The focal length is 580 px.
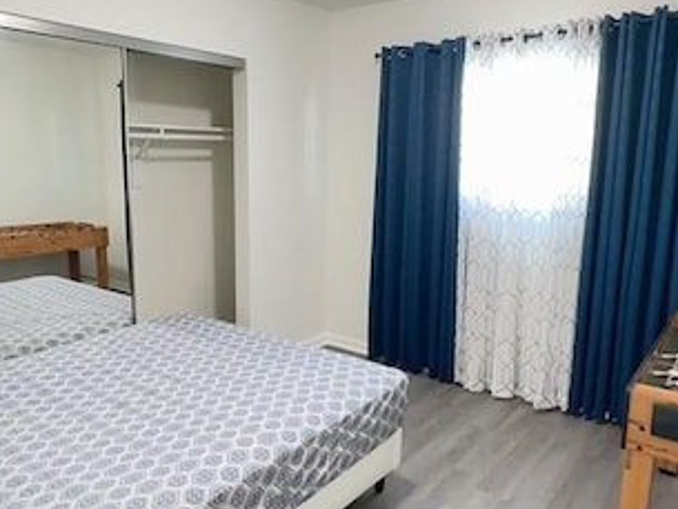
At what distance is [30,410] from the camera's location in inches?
78.6

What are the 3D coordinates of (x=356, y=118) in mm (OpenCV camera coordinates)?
(108, -920, 3914)

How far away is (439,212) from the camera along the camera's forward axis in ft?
11.7

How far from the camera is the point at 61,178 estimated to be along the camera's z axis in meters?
2.71

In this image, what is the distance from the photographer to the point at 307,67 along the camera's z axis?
383 centimetres

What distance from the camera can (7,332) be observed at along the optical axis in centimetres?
250

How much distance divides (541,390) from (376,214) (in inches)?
56.5

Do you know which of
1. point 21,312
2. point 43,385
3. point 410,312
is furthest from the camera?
point 410,312

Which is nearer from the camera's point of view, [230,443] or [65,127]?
[230,443]

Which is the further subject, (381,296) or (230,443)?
(381,296)

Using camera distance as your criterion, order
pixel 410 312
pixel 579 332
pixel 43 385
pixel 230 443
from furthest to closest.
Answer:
1. pixel 410 312
2. pixel 579 332
3. pixel 43 385
4. pixel 230 443

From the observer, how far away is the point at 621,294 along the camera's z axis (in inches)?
120

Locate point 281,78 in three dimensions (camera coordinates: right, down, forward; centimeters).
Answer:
(-38, -111, 362)

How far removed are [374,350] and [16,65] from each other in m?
2.72

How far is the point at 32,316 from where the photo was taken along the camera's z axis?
2.64 meters

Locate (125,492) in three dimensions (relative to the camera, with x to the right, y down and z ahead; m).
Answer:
(-0.59, 0.65, 1.56)

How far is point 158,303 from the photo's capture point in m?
3.33

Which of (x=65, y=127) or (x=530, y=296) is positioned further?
(x=530, y=296)

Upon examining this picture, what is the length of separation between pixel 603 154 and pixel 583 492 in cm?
163

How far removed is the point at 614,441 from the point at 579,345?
500 mm

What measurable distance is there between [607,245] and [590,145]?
525 mm

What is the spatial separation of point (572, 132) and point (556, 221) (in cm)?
48

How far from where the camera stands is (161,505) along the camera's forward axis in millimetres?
1517
